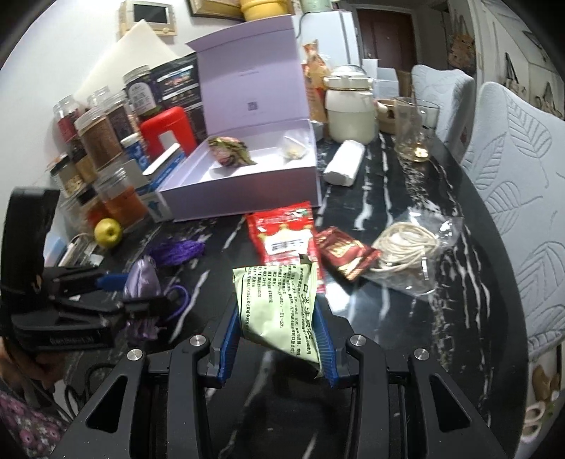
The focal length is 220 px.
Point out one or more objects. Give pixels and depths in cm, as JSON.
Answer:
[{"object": "red foil packet", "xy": [282, 237], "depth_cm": 20.5}, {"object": "pale green printed sachet", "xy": [279, 310], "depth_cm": 10.8}]

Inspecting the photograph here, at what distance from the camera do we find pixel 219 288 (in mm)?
213

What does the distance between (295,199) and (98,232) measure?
322 mm

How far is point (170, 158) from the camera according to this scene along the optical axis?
0.312m

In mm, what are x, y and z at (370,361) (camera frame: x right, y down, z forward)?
(32, 42, 62)

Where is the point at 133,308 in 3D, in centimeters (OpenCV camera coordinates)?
(-11.4, 5.3, 13.8)

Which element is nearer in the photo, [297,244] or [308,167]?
[297,244]

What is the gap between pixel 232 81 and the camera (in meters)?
0.360

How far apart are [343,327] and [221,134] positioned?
1.481 feet

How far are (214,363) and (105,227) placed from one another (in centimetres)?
34.0

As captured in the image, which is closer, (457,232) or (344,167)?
(457,232)

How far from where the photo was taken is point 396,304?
0.540 ft

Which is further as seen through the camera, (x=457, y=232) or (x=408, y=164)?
(x=408, y=164)

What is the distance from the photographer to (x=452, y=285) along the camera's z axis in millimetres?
159

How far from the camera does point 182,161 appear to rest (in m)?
0.345

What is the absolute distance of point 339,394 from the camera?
0.410ft

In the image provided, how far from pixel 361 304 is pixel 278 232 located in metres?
0.102

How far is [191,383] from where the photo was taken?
5.3 centimetres
